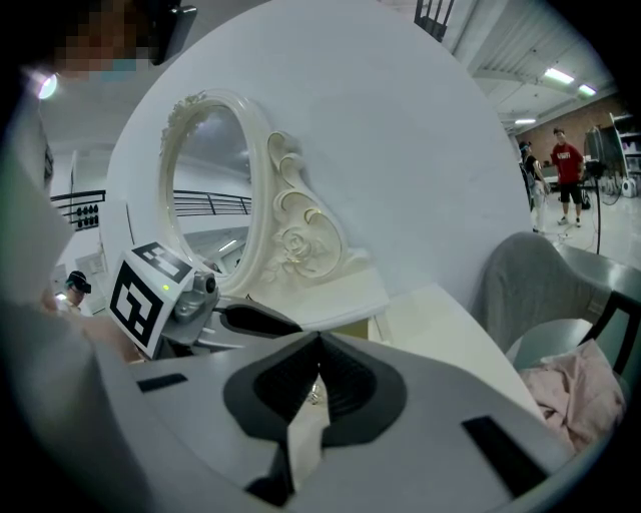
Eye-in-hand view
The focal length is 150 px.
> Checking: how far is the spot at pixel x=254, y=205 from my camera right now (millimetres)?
Maybe 290mm.
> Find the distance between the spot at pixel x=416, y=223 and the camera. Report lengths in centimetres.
The depth is 27.6cm.
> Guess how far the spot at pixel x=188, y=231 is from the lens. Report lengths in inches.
About 131.9in from the camera.
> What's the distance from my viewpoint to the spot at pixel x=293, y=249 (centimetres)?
28.4cm.
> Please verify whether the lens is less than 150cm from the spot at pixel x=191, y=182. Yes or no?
No
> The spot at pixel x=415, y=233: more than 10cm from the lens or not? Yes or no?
Yes
